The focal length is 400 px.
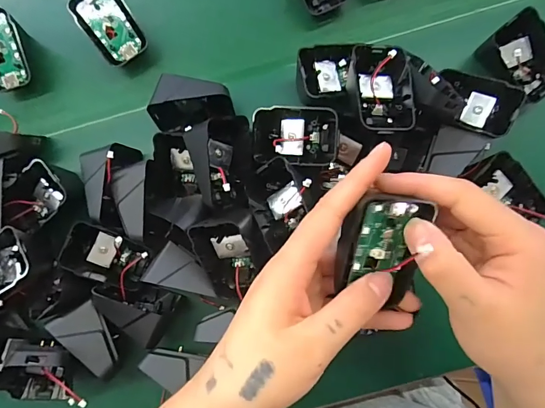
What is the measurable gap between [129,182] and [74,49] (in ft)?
0.57

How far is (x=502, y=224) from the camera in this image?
0.642 ft

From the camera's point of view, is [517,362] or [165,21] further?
[165,21]

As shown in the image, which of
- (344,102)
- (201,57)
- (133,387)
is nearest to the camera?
(344,102)

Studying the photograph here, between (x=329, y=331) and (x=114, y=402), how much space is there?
256 mm

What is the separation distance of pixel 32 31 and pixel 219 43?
186 mm

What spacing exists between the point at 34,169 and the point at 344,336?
29.4 cm

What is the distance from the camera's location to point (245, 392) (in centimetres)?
19.3

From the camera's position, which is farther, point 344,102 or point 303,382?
point 344,102

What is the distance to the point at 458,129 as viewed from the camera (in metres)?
0.32

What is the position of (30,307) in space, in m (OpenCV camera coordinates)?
(-0.202, 0.087, 0.330)

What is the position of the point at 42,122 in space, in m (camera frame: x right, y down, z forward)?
(-0.225, -0.079, 0.387)

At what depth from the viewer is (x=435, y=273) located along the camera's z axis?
0.20m

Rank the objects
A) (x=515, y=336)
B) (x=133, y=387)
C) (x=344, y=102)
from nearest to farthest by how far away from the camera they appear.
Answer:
1. (x=515, y=336)
2. (x=344, y=102)
3. (x=133, y=387)

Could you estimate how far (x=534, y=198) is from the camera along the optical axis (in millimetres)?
322

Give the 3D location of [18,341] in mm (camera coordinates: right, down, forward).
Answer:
(-213, 116, 333)

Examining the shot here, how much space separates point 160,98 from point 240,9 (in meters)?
0.14

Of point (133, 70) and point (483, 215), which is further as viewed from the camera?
point (133, 70)

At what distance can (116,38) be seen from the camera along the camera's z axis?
0.36m

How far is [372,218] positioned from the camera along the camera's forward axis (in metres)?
0.20

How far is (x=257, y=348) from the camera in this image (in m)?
0.20

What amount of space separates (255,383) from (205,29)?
0.34 m

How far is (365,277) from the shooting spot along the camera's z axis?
8.50 inches
